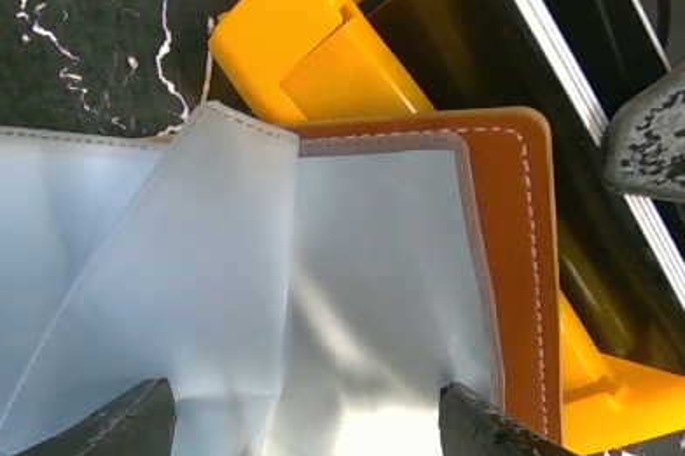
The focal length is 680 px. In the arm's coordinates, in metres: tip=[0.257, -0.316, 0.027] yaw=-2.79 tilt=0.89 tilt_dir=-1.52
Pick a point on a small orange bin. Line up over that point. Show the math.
Small orange bin: pixel (297, 46)
Going straight down, the gripper lands at: (296, 396)
Offset right in the image ≈ -0.010 m
Offset up in the image ≈ 0.069 m
Image right, in the arm's axes = (cos(yaw), sin(yaw)) = (cos(-2.79), sin(-2.79)) = (-0.939, -0.344)
Image up, in the arm's axes = (-sin(yaw), cos(yaw)) = (0.344, -0.939)
Move = offset right * image right + offset up * image up = -0.010 * (-0.939, -0.344) + 0.069 * (0.344, -0.939) = (0.033, -0.061) m
Goal = tip + move = (0.257, -0.316) + (0.033, -0.061) = (0.290, -0.377) m
Distance to move = sqrt(0.033^2 + (-0.061)^2) = 0.069 m
Lined up before the move (within 0.02 m)? 0.069 >= 0.02, so no
